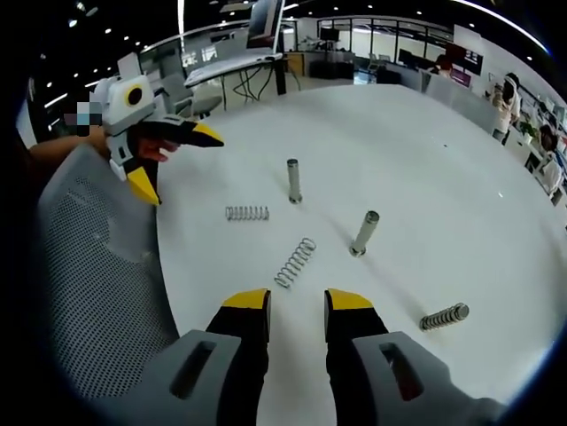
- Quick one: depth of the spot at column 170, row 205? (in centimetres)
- ~24.7 cm.
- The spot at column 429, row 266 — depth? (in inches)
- ~6.3 in.
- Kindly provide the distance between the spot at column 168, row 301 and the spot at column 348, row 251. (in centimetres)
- ~20.3 cm.
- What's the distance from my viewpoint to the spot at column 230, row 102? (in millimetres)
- ~2556 mm.
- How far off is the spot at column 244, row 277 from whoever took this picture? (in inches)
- ~6.8 in.
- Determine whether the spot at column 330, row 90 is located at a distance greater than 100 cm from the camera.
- No.
